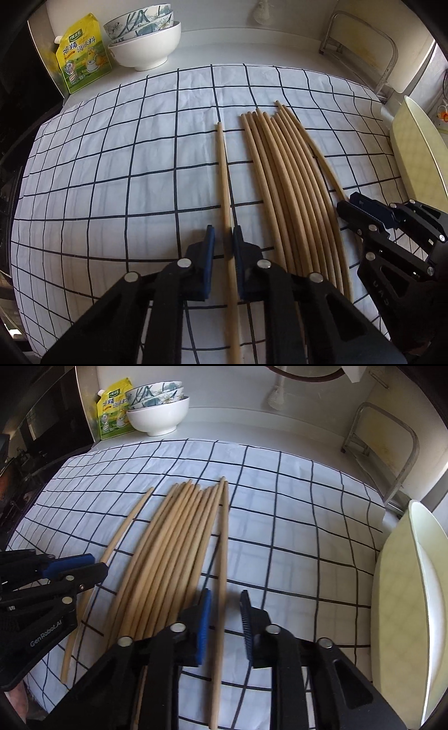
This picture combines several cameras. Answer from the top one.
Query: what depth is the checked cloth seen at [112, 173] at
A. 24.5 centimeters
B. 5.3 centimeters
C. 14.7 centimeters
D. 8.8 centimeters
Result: C. 14.7 centimeters
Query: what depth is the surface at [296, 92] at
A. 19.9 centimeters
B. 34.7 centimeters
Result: A. 19.9 centimeters
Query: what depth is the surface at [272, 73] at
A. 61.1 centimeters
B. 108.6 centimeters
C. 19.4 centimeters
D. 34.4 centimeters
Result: C. 19.4 centimeters
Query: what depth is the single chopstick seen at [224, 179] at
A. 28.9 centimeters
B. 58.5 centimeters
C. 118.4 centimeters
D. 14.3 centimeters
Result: D. 14.3 centimeters
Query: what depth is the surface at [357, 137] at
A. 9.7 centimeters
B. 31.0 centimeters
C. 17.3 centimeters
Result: C. 17.3 centimeters
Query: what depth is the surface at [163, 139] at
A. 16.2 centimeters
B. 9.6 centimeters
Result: A. 16.2 centimeters
